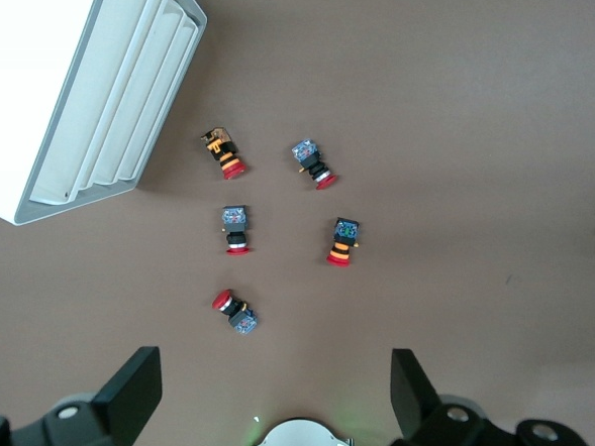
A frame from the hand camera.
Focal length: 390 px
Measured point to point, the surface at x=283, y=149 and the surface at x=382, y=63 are 202 mm apart.
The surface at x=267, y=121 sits 616 mm from the camera.
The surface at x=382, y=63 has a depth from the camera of 599 mm.
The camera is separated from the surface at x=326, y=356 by 705 mm.
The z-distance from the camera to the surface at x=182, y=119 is 615 mm.
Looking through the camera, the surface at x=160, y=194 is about 640 mm away.
